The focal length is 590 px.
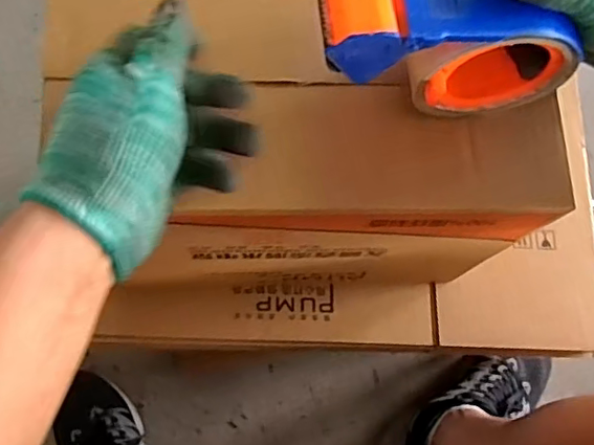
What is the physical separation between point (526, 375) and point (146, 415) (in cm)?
53.3

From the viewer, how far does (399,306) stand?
1.883 feet

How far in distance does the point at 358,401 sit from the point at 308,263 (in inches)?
15.70

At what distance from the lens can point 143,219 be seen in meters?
0.271

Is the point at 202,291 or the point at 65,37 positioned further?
the point at 202,291

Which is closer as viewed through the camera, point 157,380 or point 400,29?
point 400,29

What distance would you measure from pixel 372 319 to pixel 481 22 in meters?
0.334

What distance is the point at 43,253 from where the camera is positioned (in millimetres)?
244

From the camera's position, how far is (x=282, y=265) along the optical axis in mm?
523

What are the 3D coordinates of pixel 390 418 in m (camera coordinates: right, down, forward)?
(0.133, 0.281, 0.840)

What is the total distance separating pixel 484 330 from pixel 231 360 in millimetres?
387

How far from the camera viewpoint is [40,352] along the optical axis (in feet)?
0.806

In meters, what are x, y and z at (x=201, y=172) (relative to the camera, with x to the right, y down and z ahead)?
(-0.055, -0.029, 0.338)

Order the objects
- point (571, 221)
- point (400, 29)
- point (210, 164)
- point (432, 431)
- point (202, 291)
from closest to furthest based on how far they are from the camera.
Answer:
point (400, 29) → point (210, 164) → point (202, 291) → point (571, 221) → point (432, 431)

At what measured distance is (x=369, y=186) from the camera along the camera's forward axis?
37.5cm

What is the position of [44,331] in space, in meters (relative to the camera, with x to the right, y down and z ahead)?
(-0.109, 0.047, 0.247)

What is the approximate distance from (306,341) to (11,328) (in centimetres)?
34.8

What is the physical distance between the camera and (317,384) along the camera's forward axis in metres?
0.844

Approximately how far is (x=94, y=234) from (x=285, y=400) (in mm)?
638

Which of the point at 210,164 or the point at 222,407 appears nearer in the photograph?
the point at 210,164

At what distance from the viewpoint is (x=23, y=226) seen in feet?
0.793

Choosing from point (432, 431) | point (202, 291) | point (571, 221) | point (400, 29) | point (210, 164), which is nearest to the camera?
point (400, 29)

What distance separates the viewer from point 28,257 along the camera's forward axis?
241 mm
